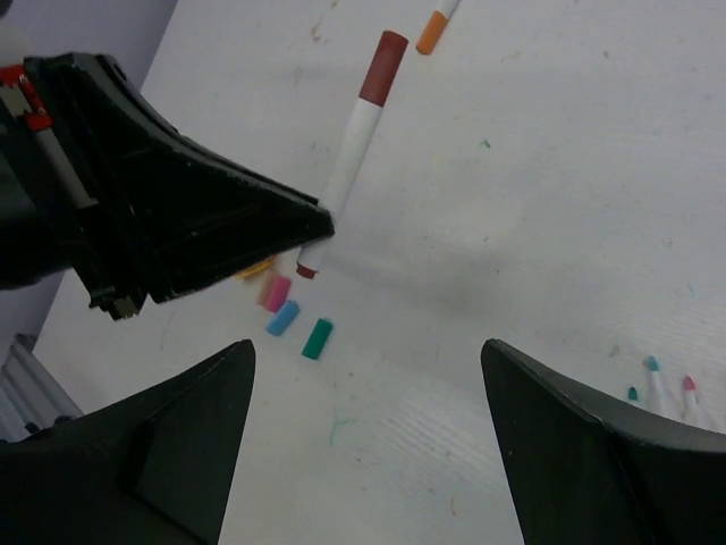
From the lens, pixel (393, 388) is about 0.303 m away.
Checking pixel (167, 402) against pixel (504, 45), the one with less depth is pixel (167, 402).
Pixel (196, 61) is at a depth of 0.540 m.
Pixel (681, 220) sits 0.237 m from the camera.
